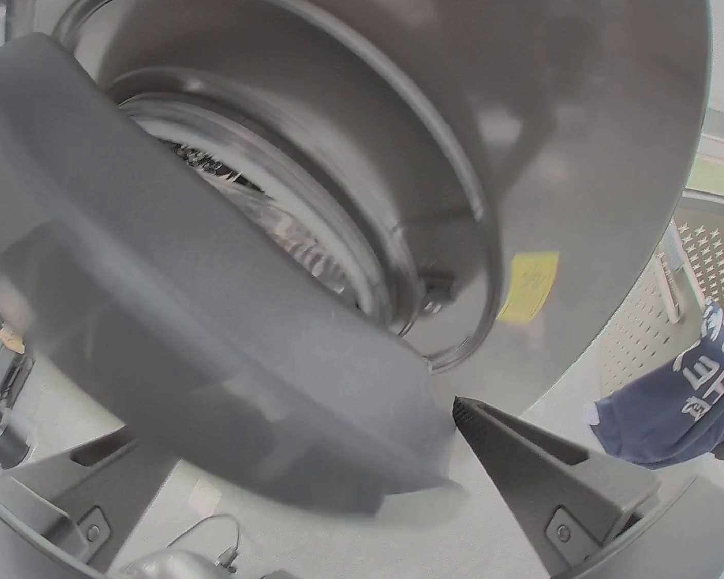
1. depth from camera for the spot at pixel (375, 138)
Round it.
That's 9 centimetres.
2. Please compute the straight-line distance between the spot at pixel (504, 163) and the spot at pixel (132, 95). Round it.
It comes to 20 centimetres.
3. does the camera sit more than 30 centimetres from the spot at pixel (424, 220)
No
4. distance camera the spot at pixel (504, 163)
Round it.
Somewhere near 8 centimetres.
